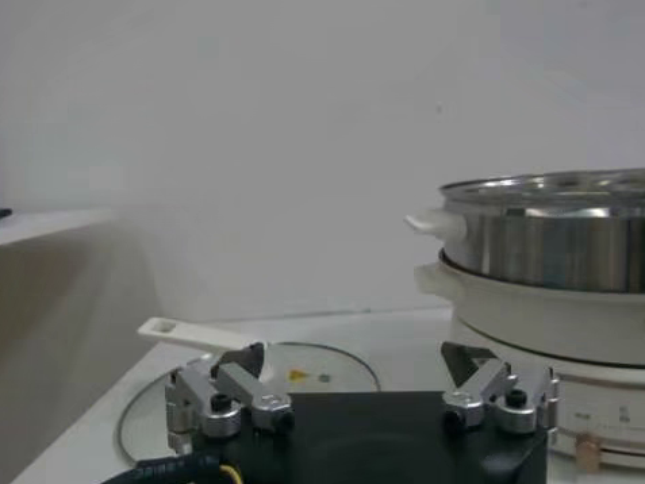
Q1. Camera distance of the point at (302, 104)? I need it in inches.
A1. Looks like 27.1 in.

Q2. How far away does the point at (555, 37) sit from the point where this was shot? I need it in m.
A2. It's 0.653 m away.

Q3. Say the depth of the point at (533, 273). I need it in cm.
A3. I'd say 33.8 cm.

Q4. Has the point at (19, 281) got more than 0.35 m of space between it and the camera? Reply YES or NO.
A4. YES.

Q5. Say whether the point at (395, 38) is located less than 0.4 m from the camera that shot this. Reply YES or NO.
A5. NO.

